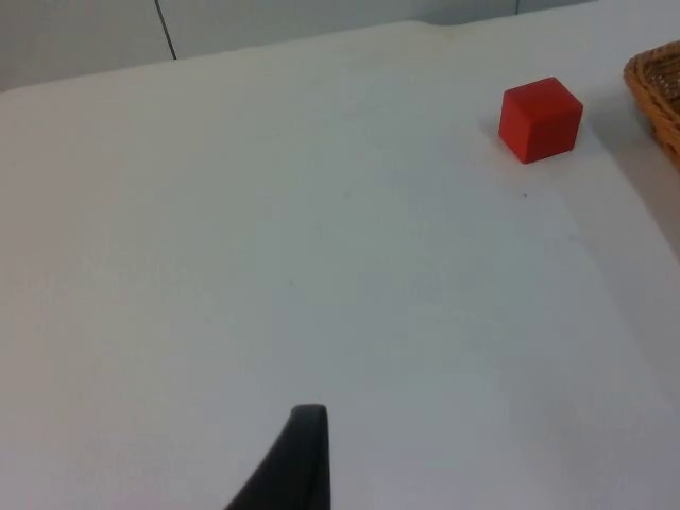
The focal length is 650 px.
<question>Say the depth of the red cube located at [542, 119]. Answer in cm.</question>
<answer>54.5 cm.</answer>
<question>Judging from the image, how far is the red cube located at [542, 119] from the spot at pixel [221, 235] in cm?</question>
<answer>28.4 cm.</answer>
<question>What's the distance to the spot at pixel [640, 335] from the camera position in cm?</question>
<answer>45.6 cm.</answer>
<question>Is the camera more than 21 cm away from the spot at pixel [580, 278]?</question>
<answer>Yes.</answer>
<question>Could you check if the spot at pixel [221, 235] is closer to the camera than 95 cm?</question>
<answer>Yes.</answer>
<question>How far away does the spot at pixel [131, 342] sit from the point where this was shot in cm?</question>
<answer>48.3 cm.</answer>
<question>Does the spot at pixel [422, 57] lie beyond 40 cm of the camera?</question>
<answer>Yes.</answer>
<question>Checking: how far is the spot at pixel [173, 494] from my camera right now in cm?</question>
<answer>40.5 cm.</answer>
